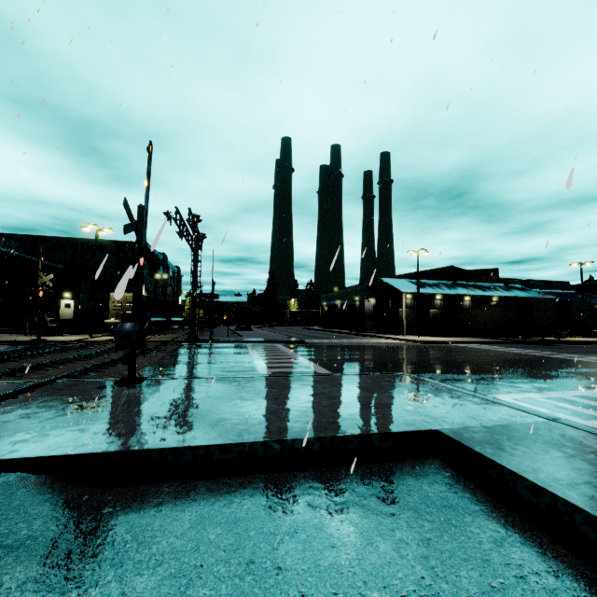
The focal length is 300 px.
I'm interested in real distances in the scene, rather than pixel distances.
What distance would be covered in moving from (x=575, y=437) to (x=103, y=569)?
667 centimetres

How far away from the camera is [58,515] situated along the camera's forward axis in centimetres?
338

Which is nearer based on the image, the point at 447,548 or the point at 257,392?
the point at 447,548

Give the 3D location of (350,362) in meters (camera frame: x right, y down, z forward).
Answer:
(2.61, 3.23, 15.07)

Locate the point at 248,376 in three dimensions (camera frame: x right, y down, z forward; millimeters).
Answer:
(-1584, 2473, 9477)

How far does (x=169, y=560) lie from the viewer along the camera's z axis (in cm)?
286

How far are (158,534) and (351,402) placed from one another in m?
4.47

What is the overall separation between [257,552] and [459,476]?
3.23 metres

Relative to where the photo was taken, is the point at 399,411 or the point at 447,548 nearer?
the point at 447,548

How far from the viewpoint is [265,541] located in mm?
3119

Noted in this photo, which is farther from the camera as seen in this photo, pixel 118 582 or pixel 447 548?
pixel 447 548

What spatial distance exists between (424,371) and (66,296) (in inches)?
1723

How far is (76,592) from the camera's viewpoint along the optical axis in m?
2.40

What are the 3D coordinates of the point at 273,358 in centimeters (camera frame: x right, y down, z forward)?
(-133, 323, 1602)

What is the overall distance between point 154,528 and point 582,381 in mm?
14505

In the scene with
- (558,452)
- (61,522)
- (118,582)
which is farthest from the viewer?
(558,452)

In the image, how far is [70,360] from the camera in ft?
42.1

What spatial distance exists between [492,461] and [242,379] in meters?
6.71

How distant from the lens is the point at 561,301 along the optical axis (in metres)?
31.3

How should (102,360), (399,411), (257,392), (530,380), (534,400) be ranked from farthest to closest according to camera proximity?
(102,360), (530,380), (534,400), (257,392), (399,411)

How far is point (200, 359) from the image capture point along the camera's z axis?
1520 cm

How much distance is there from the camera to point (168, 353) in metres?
17.8

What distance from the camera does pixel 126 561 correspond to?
2.79 metres
